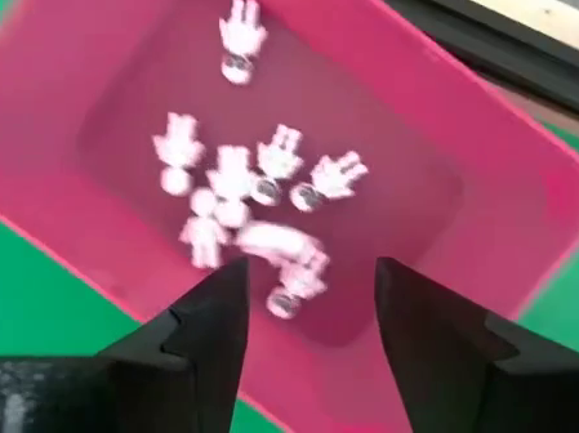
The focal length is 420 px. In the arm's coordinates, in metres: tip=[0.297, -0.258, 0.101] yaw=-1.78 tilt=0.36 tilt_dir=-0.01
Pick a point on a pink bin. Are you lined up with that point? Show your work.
Pink bin: pixel (472, 205)
Spot straight below the gripper: (309, 243)
Offset right in the picture ≈ 0.072 m
Offset up in the picture ≈ 0.017 m
Picture right, in the arm's axes = (cos(yaw), sin(yaw)) = (cos(-1.78), sin(-1.78)) = (-0.208, -0.978)
Picture up, in the arm's axes = (-sin(yaw), cos(yaw)) = (0.978, -0.208)
Move = offset right × picture right + offset up × picture up = 0.072 × (-0.208, -0.978) + 0.017 × (0.978, -0.208) = (0.002, -0.074) m
Goal = tip + move = (0.297, -0.258) + (0.002, -0.074) = (0.299, -0.332) m
Distance to move = √(0.002² + (-0.074)²) = 0.074 m
Lined up (within 0.02 m)? 0.074 ≥ 0.02, so no
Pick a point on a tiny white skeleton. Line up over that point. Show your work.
Tiny white skeleton: pixel (243, 34)
Spot straight below the gripper: (309, 243)
Offset right in the picture ≈ -0.028 m
Offset up in the picture ≈ 0.090 m
Picture right, in the arm's axes = (cos(yaw), sin(yaw)) = (cos(-1.78), sin(-1.78)) = (-0.208, -0.978)
Picture up, in the arm's axes = (-sin(yaw), cos(yaw)) = (0.978, -0.208)
Move = offset right × picture right + offset up × picture up = -0.028 × (-0.208, -0.978) + 0.090 × (0.978, -0.208) = (0.094, 0.009) m
Goal = tip + move = (0.297, -0.258) + (0.094, 0.009) = (0.391, -0.249) m
Distance to move = √(0.094² + 0.009²) = 0.094 m
Lined up to begin with (within 0.02 m)? 0.094 ≥ 0.02, so no
